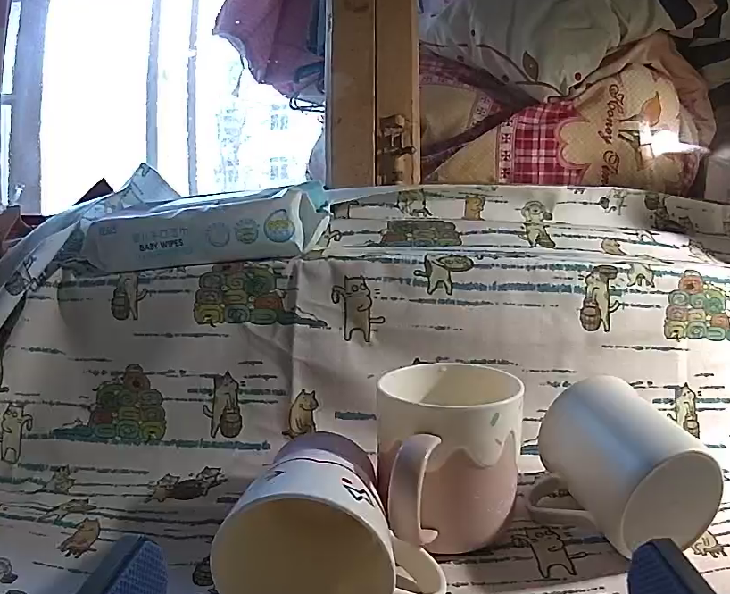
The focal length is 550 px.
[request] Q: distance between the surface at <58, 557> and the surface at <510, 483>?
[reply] ~27.7 cm.
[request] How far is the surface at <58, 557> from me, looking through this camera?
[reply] ~27.1 cm.
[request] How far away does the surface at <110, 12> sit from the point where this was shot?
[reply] ~164.0 cm.
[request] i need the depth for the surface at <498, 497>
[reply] ~27.3 cm.
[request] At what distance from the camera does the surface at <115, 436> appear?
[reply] ~42.0 cm.
